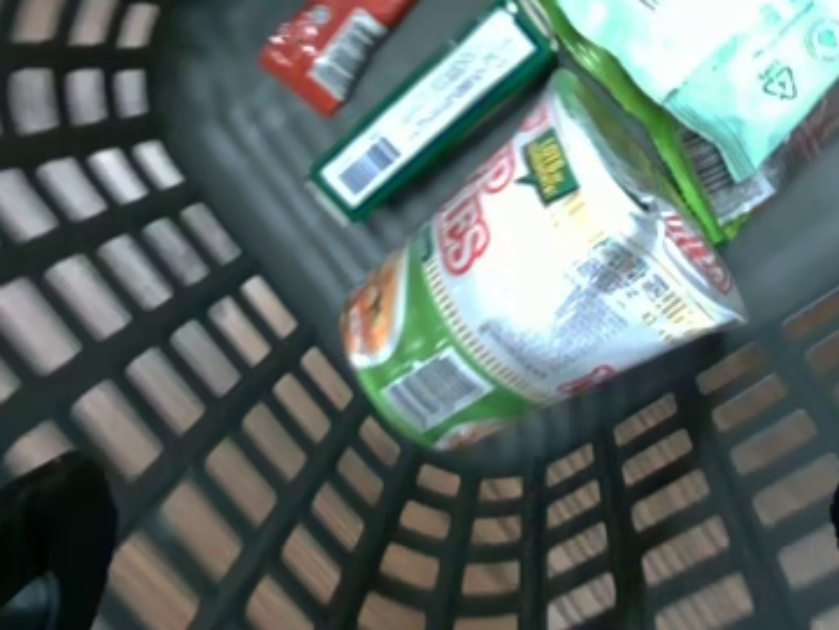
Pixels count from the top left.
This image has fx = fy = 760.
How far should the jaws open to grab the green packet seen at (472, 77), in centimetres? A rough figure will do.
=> 3 centimetres
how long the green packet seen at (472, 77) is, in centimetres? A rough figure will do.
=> 10 centimetres
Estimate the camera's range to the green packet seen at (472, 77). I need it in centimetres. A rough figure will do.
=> 25 centimetres
